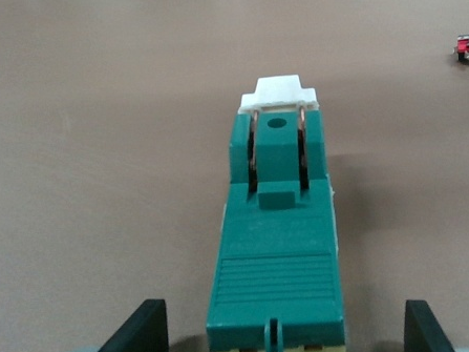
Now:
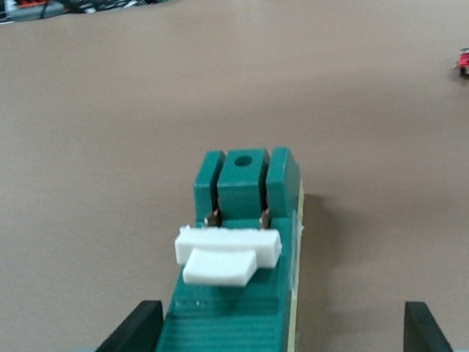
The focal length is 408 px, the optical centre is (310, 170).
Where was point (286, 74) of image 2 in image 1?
[284, 54]
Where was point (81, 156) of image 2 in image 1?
[73, 127]
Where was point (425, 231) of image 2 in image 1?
[448, 199]
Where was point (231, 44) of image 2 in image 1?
[221, 25]
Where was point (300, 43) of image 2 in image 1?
[293, 26]
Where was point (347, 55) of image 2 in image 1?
[343, 39]
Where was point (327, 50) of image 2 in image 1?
[322, 34]
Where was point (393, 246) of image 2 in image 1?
[420, 212]
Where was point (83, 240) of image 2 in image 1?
[90, 209]
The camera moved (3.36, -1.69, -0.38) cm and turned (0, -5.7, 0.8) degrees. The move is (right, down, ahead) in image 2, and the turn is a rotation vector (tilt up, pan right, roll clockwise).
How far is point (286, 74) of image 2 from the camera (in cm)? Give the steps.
In image 1: (284, 54)
Lens distortion: small
Corrected for the turn = (284, 54) rotated by (0, 5.7, -0.8) degrees = (323, 54)
Shift in x = 323 - 286 = 37 px
Pixels from centre = 323 - 310 = 13 px
Depth = (focal length * move right - pixels from centre * move ahead) / shift = (408 * 3.36 - 13 * (-0.38)) / 37 = (1370.88 - (-4.94)) / 37 = 1375.82 / 37 = 37.2 cm
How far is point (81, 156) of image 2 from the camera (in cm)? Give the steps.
In image 1: (73, 127)
Lens distortion: small
Corrected for the turn = (73, 127) rotated by (0, 5.7, -0.8) degrees = (124, 132)
Shift in x = 124 - 81 = 43 px
Pixels from centre = 124 - 310 = -186 px
Depth = (focal length * move right - pixels from centre * move ahead) / shift = (408 * 3.36 - (-186) * (-0.38)) / 43 = (1370.88 - 70.68) / 43 = 1300.2 / 43 = 30.2 cm
